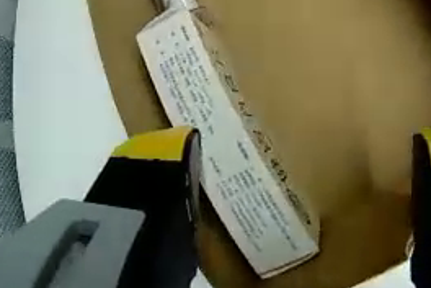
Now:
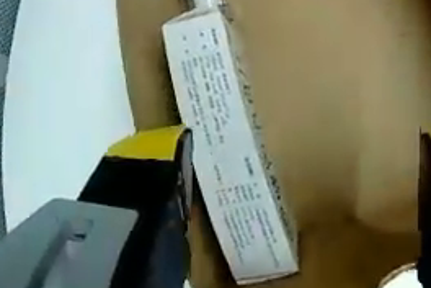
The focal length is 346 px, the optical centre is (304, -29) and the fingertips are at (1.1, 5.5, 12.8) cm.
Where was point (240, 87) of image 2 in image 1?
[220, 77]
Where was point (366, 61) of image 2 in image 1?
[350, 33]
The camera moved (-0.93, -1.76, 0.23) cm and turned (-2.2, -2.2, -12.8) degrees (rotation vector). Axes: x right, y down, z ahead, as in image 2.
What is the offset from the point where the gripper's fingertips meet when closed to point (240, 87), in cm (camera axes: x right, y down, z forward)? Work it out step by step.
In image 1: (220, 77)
Lens distortion: small
Without the rotation = (220, 77) rotated by (2.2, 2.2, 12.8) degrees = (215, 43)
Disparity in y = 43 - 87 = -44 px
Pixels from centre = 43 - (-29) = 72 px
Depth = (focal length · move down - pixels from centre · move ahead) / disparity = (346 · (-1.76) - 72 · 0.23) / (-44) = (-608.96 - 16.56) / (-44) = -625.52 / (-44) = 14.2 cm
Right of the camera ≈ -2.7 cm
Down from the camera ≈ 5.0 cm
From the fingertips = (right, down, depth) - fingertips = (-2.7, 5.0, 14.2) - (1.1, 5.5, 12.8) = (-3.8, -0.5, 1.4) cm
Between the fingers? maybe
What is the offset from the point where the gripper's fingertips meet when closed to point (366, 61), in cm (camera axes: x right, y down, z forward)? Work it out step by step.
In image 1: (350, 33)
Lens distortion: small
Without the rotation = (350, 33) rotated by (2.2, 2.2, 12.8) degrees = (350, 30)
Disparity in y = 30 - 61 = -31 px
Pixels from centre = 30 - (-29) = 59 px
Depth = (focal length · move down - pixels from centre · move ahead) / disparity = (346 · (-1.76) - 59 · 0.23) / (-31) = (-608.96 - 13.57) / (-31) = -622.53 / (-31) = 20.1 cm
Right of the camera ≈ 3.7 cm
Down from the camera ≈ 5.4 cm
From the fingertips = (right, down, depth) - fingertips = (3.7, 5.4, 20.1) - (1.1, 5.5, 12.8) = (2.6, -0.1, 7.3) cm
Between the fingers? no
